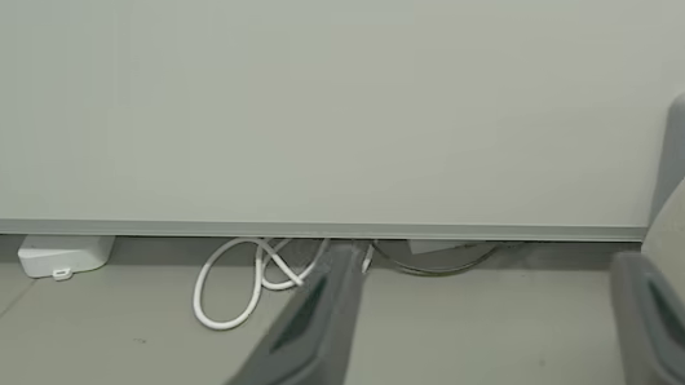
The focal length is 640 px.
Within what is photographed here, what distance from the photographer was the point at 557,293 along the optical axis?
2.270 feet

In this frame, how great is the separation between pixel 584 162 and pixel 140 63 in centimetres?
44.5

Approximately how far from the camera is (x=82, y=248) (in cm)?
84.2

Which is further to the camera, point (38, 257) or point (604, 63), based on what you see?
point (38, 257)

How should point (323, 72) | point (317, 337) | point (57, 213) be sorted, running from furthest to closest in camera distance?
1. point (57, 213)
2. point (323, 72)
3. point (317, 337)

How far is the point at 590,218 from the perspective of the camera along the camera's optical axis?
65.7cm

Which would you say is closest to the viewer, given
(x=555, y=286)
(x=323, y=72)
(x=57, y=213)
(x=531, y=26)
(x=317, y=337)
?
(x=317, y=337)

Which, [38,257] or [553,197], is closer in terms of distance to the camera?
[553,197]

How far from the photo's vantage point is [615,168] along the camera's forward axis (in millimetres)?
618

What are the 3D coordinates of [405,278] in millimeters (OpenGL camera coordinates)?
(73, -102, -755)

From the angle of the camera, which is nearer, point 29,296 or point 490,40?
point 490,40

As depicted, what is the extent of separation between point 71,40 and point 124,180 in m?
0.155

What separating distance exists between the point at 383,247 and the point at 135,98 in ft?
1.032

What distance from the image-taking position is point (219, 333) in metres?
0.720

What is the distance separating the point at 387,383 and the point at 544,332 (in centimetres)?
17.6

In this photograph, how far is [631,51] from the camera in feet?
1.807

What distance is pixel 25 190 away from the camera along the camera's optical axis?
79.2 cm

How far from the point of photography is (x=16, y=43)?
2.256 feet

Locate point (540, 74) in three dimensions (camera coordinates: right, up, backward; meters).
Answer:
(0.184, 0.113, -0.583)

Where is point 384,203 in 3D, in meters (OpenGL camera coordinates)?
(0.045, -0.012, -0.701)

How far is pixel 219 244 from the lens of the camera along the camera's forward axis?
86.2 cm

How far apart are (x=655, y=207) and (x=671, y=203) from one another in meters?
0.318

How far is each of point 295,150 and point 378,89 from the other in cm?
11.4
